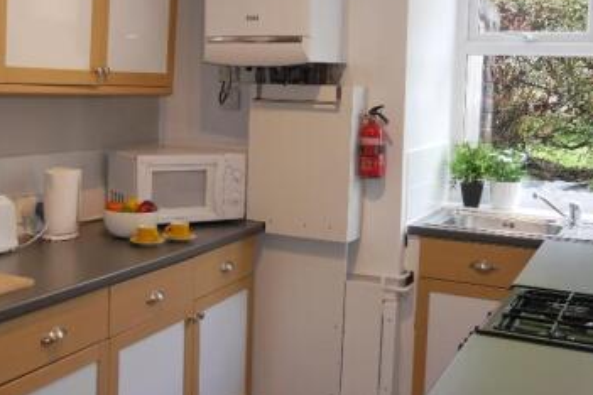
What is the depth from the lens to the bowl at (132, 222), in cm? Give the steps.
Edge pixels: (103, 221), (158, 223)
Real size parallel to the image plane ≈ 21.1 cm
Size in pixels = √((158 − 103)² + (223 − 221)²) = 55 px
Focal length ≈ 800 px
Distance from the camera = focal length × real size ÷ size in pixels = 800 × 21.1 ÷ 55 = 306.9 cm
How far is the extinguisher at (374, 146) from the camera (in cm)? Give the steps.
Edge pixels: (374, 106), (371, 179)
Real size parallel to the image plane ≈ 28.8 cm
Size in pixels = √((374 − 371)² + (179 − 106)²) = 73 px
Distance from the camera = focal length × real size ÷ size in pixels = 800 × 28.8 ÷ 73 = 315.6 cm
